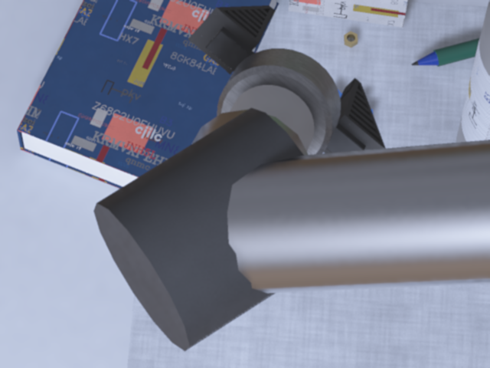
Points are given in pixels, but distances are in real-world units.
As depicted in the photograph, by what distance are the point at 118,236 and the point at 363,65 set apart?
515mm

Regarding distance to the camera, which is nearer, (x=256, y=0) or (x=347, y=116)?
(x=347, y=116)

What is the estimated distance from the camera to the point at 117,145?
149.1 centimetres

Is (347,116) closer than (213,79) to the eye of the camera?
Yes

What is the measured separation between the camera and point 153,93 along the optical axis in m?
1.507

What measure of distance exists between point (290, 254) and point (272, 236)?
0.49 inches

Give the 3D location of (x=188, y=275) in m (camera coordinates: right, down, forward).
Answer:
(-0.027, 0.044, 1.043)

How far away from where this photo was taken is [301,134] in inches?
45.83

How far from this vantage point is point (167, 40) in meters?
1.524

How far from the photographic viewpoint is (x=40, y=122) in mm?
1497

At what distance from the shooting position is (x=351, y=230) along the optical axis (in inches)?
39.83

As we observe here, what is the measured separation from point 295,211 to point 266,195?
21 mm

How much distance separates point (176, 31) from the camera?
1.527m

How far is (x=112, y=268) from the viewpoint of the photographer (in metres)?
1.490

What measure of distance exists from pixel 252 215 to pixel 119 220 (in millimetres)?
65

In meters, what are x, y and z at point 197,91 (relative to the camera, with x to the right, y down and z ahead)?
(-0.033, -0.064, 1.508)

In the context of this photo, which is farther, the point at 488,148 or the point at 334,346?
the point at 334,346
